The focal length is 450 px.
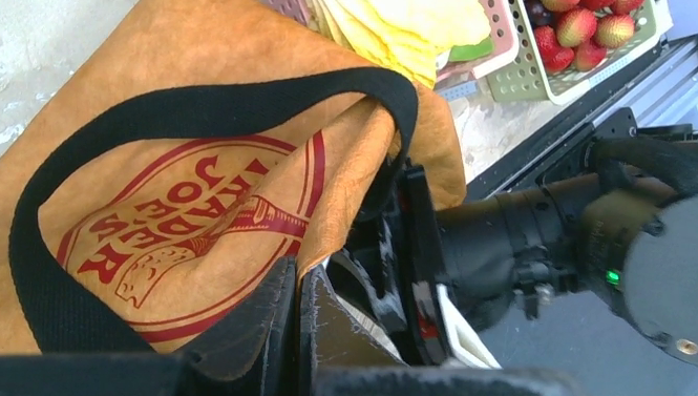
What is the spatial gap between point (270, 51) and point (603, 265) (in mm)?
230

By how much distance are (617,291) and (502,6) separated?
1.165ft

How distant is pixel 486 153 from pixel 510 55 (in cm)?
13.9

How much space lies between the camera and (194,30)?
295 millimetres

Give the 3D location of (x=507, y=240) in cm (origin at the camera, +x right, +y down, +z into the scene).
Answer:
(7.5, 2.0, 21.8)

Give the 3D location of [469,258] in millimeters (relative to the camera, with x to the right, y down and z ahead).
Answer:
(58, 29, 220)

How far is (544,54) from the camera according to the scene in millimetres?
493

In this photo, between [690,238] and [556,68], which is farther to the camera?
[556,68]

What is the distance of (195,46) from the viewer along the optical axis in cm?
29.4

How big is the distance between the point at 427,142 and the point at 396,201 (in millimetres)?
45

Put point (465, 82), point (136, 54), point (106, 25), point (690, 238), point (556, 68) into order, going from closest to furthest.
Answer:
point (690, 238) → point (136, 54) → point (106, 25) → point (465, 82) → point (556, 68)

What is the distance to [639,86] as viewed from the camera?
66.7 centimetres

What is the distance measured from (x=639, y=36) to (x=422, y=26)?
1.288 feet

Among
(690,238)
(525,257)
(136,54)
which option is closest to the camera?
(690,238)

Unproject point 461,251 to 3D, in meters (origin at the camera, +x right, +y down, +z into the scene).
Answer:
(0.054, 0.026, 0.221)

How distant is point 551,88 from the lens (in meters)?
0.506

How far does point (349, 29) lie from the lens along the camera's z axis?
308 mm

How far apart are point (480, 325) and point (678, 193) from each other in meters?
0.113

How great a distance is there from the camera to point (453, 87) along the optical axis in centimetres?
40.9

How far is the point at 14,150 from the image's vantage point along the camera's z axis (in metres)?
0.287

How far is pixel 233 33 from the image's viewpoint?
0.298 meters

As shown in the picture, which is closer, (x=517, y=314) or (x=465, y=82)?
(x=465, y=82)

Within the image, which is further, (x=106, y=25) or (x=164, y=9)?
(x=106, y=25)
